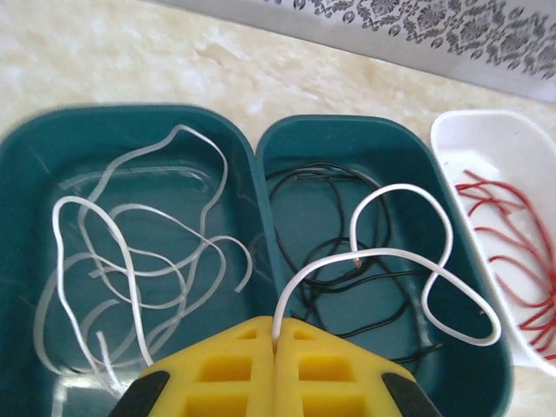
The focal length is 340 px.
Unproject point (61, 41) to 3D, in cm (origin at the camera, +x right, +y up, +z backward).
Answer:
(-20.2, 16.3, -32.3)

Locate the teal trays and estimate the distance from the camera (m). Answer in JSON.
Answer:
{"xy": [263, 200], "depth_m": 0.235}

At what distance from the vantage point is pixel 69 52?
32.0 cm

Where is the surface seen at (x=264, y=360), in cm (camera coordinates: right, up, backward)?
(-0.2, -3.0, -6.9)

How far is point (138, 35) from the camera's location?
13.78 inches

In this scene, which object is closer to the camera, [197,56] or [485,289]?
[485,289]

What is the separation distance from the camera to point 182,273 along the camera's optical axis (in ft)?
0.86

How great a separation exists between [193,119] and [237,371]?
21.3 centimetres

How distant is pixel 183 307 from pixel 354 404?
214 millimetres

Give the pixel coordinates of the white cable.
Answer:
[373,253]

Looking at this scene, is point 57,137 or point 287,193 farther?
point 287,193

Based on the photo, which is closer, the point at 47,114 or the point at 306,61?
the point at 47,114

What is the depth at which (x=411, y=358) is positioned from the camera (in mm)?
281

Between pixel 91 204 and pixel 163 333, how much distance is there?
0.374 ft

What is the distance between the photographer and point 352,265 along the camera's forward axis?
306 millimetres

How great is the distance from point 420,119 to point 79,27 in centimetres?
38.7

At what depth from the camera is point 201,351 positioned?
7.2 centimetres

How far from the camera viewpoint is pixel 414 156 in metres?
0.31

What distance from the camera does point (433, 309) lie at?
0.29 metres
